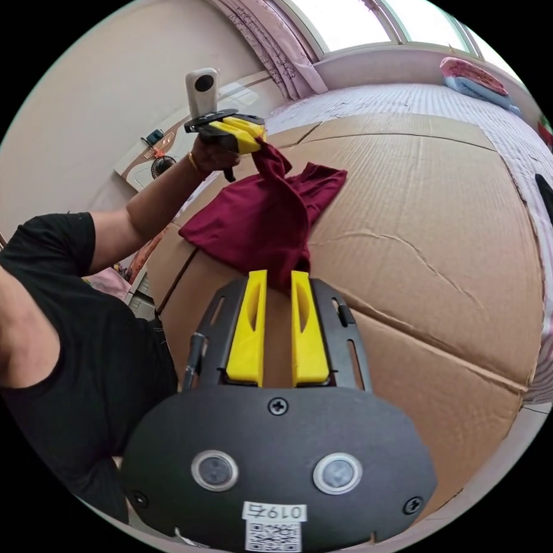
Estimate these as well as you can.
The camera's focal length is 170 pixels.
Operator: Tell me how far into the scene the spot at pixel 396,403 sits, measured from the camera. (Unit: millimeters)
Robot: About 153 mm.
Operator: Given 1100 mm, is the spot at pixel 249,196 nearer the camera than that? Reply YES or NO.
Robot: YES
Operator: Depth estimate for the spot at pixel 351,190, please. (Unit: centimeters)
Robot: Looks like 39 cm.
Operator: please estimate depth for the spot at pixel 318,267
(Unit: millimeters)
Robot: Close to 324 mm.
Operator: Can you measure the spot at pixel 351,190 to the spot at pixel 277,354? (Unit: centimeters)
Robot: Approximately 42 cm.
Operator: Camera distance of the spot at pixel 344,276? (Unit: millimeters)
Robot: It's 288 mm away.
